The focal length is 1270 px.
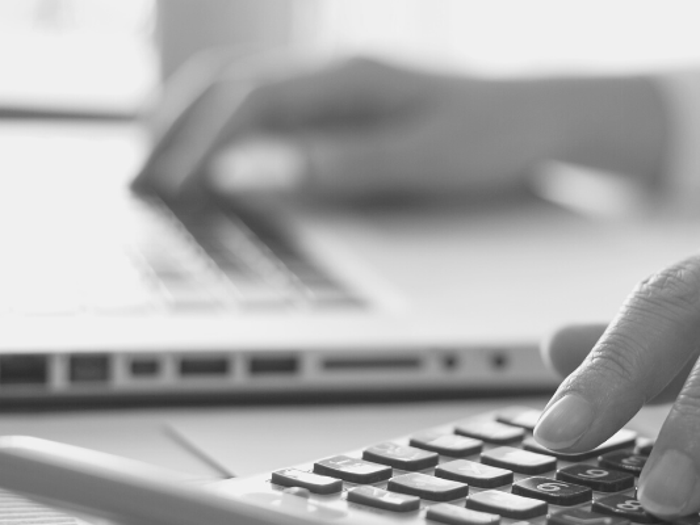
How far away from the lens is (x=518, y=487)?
26 centimetres

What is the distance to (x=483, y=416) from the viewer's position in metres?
0.33

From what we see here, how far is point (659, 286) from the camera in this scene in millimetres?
303

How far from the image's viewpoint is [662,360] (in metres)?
0.29

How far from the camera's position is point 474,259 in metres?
0.61

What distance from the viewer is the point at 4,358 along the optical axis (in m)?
0.39

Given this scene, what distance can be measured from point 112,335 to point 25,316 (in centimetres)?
4

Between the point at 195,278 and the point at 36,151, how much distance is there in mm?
588

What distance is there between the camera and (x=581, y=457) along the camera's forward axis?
292mm

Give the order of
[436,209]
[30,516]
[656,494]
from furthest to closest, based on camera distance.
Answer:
[436,209] > [30,516] > [656,494]

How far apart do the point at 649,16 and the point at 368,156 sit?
1.00 m

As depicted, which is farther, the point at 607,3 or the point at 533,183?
the point at 607,3

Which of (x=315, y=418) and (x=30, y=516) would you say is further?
(x=315, y=418)

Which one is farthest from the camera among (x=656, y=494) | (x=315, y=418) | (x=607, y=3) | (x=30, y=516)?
(x=607, y=3)

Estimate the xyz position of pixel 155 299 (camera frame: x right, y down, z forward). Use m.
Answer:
(-0.07, 0.01, 0.46)

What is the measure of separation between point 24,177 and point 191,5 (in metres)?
0.49

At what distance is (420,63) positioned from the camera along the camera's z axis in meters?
0.85

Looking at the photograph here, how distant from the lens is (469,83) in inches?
32.6

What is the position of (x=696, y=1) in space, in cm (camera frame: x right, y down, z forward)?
(45, -34, 162)

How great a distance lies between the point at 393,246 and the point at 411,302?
17 centimetres

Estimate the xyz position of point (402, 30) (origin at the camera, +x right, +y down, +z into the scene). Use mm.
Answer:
(80, -350, 1920)

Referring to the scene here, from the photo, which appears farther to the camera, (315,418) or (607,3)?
(607,3)

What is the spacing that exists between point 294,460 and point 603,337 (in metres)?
0.10
